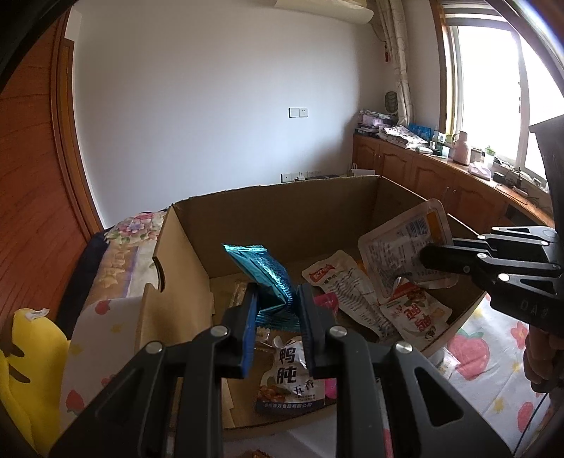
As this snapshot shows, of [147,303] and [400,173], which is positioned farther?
[400,173]

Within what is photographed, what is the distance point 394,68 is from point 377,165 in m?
0.95

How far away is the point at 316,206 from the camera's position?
0.29 meters

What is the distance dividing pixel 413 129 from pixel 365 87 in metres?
0.64

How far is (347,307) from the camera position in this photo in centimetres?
23.1

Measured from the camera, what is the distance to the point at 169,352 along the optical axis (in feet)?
0.22

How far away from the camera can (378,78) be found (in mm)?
1576

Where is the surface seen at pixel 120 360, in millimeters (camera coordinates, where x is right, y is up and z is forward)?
(-188, -150, 169)

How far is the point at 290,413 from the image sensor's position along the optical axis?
5.32 inches

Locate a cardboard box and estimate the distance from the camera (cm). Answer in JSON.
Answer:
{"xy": [183, 254], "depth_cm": 21.4}

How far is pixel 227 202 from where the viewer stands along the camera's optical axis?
9.81 inches

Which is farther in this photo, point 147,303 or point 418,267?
point 418,267

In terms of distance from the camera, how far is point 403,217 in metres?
0.14

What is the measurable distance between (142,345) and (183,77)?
177.8 cm

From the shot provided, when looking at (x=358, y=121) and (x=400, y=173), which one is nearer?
(x=400, y=173)

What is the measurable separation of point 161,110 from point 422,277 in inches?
71.16

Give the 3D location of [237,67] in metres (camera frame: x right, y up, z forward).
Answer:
(-0.328, 1.276, 1.276)

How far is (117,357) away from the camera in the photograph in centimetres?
17.2
